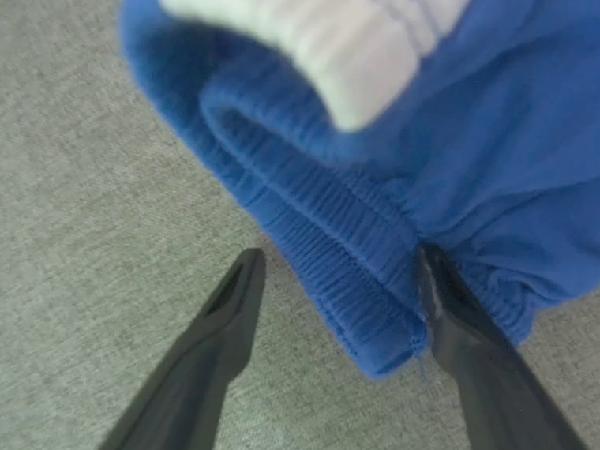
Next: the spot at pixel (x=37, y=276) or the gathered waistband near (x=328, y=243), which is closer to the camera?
gathered waistband near (x=328, y=243)
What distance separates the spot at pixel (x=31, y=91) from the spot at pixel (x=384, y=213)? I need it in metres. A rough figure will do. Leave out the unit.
0.12
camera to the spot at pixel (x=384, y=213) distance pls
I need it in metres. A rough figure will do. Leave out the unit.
0.10
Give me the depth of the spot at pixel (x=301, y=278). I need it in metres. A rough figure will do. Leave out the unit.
0.10
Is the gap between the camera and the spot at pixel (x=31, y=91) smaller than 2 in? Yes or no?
no
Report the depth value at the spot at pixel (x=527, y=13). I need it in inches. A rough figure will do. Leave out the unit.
3
